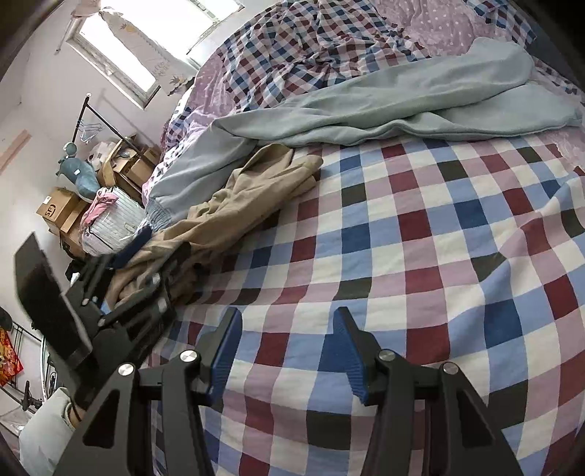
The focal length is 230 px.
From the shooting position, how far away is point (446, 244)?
12.9 cm

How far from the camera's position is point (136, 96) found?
982 mm

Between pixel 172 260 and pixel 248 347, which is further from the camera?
pixel 172 260

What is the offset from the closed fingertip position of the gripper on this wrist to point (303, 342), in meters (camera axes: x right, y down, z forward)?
(0.008, 0.019, 0.006)

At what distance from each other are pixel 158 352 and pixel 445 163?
36.4cm

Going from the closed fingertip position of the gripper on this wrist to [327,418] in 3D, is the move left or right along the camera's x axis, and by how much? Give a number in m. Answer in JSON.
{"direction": "right", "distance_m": 0.019}

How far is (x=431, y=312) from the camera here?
10.4 centimetres

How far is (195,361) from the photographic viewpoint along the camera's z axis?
0.071 metres

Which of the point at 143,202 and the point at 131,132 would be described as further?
the point at 131,132

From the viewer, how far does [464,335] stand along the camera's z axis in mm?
83

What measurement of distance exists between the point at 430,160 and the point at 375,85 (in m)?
0.244

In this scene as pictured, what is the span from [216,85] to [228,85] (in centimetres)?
7.2

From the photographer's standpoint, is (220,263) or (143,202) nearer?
(220,263)

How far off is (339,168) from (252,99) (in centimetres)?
43.7

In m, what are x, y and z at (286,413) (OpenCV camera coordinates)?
(-0.001, 0.092, 0.107)

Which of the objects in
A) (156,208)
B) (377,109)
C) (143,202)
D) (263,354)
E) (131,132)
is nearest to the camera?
(263,354)

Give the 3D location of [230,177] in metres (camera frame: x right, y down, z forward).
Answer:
(-0.098, -0.129, 0.357)

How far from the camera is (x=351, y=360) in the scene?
3.22 inches

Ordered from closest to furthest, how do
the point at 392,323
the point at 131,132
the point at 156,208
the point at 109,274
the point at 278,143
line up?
the point at 392,323
the point at 109,274
the point at 278,143
the point at 156,208
the point at 131,132

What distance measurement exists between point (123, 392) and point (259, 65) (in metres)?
0.755

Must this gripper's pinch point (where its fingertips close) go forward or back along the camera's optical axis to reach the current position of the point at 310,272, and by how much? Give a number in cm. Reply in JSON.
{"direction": "forward", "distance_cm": 5.5}

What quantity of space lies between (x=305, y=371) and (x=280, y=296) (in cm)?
7.3

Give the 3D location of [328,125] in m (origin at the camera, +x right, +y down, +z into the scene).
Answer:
(0.054, -0.176, 0.267)

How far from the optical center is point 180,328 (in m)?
0.221

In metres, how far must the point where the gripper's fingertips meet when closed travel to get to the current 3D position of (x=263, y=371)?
0.044

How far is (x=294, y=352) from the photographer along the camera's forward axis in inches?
5.26

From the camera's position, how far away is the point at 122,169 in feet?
3.656
